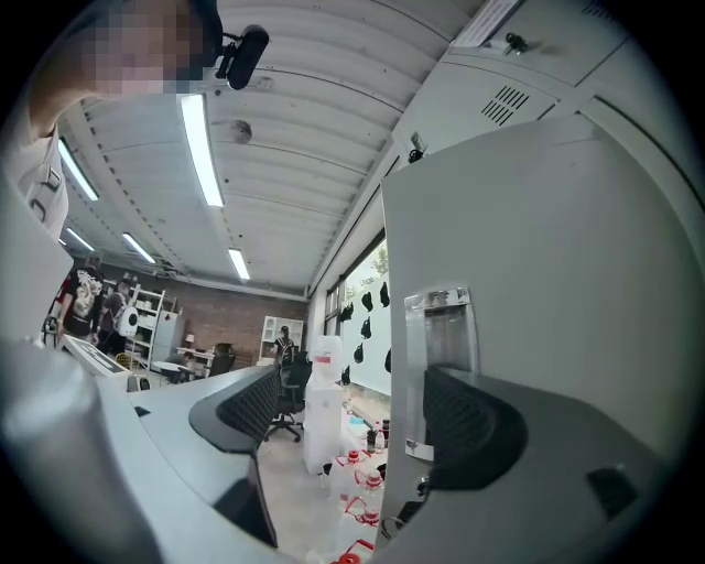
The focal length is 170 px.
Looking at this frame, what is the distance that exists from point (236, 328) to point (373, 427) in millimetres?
4054

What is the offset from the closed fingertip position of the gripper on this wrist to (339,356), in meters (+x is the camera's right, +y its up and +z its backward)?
(-0.078, -0.623, -1.375)

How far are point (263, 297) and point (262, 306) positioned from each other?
0.253 meters

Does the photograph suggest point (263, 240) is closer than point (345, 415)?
No

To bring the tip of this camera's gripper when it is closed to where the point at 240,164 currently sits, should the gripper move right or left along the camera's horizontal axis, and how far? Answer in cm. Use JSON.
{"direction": "left", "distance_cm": 116.4}

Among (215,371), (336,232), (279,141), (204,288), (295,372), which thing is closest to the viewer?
(279,141)

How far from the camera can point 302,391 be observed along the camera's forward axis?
1.906m

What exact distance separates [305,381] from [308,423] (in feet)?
2.751

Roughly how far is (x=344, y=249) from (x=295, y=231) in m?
0.841

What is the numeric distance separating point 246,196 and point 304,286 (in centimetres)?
326.3

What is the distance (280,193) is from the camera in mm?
1794

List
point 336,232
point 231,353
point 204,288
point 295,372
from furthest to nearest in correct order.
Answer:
1. point 204,288
2. point 336,232
3. point 295,372
4. point 231,353

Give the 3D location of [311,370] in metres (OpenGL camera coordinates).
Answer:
(-0.528, -1.210, -2.140)

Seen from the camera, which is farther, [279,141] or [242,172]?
[242,172]

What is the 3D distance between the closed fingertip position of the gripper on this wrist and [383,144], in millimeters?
1842

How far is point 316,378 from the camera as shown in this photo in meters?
1.398

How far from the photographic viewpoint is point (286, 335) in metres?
3.455

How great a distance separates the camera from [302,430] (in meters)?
1.740

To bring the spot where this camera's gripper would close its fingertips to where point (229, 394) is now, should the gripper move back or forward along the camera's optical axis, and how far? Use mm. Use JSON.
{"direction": "back", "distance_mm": 58}

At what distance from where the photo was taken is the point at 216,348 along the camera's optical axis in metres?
1.574

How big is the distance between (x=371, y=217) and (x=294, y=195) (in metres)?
0.992

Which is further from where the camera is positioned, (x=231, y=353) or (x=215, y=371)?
(x=231, y=353)

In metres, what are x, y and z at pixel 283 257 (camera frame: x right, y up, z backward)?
(-1.330, 0.562, -3.216)

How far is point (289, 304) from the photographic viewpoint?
447.5 cm

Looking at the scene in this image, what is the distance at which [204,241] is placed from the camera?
8.379 feet

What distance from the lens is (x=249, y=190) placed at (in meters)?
1.695

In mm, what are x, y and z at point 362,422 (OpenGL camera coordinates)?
(154, -1497, -1484)
